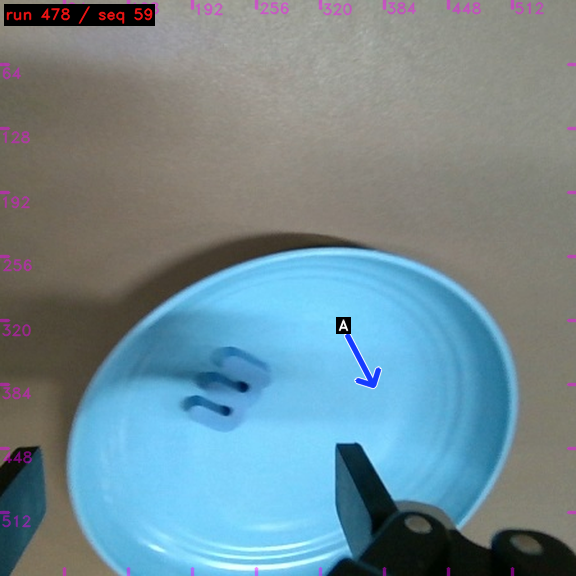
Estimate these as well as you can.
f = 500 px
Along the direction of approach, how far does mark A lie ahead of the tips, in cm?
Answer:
Approx. 6.7 centimetres.
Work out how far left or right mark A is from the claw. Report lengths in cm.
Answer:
Right 8.2 centimetres.
